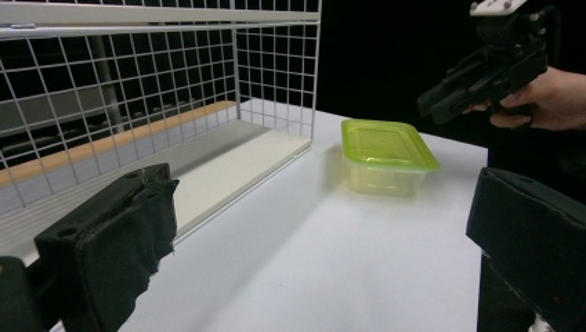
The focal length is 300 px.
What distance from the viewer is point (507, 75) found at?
31.3 centimetres

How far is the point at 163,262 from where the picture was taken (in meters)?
0.266

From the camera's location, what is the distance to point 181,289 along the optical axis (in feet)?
0.795

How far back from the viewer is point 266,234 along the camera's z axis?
1.002 feet

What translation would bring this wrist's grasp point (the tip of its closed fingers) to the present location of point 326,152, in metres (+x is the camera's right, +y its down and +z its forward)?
(0.044, -0.029, 0.365)

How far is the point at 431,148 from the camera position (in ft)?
1.675

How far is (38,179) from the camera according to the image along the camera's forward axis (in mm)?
354

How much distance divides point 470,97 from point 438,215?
13.8 cm

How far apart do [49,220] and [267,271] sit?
21.8 centimetres

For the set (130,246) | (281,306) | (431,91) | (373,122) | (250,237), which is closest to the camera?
(130,246)

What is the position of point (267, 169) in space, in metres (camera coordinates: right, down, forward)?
(-0.034, 0.004, 0.397)

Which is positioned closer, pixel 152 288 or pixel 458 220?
pixel 152 288

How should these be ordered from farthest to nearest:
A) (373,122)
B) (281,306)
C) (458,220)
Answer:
1. (373,122)
2. (458,220)
3. (281,306)

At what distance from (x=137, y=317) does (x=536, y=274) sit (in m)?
0.243

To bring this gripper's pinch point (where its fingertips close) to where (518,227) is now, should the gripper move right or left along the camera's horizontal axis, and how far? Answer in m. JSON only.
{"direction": "right", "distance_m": 0.047}

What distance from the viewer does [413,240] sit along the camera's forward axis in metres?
0.305

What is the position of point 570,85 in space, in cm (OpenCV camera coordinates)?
(30.6, -9.0, 33.0)

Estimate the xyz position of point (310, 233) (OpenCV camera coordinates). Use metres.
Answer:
(0.018, 0.069, 0.309)

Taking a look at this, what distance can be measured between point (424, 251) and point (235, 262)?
0.598 feet

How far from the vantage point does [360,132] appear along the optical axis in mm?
428

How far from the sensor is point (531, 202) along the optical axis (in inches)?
2.82

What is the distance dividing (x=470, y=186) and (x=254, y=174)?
0.958 feet

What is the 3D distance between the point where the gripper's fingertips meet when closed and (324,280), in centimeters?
16.9

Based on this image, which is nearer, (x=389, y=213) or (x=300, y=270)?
(x=300, y=270)

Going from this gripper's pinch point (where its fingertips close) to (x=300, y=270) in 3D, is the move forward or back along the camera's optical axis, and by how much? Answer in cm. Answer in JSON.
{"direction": "forward", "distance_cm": 15.1}

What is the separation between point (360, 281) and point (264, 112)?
0.431 m
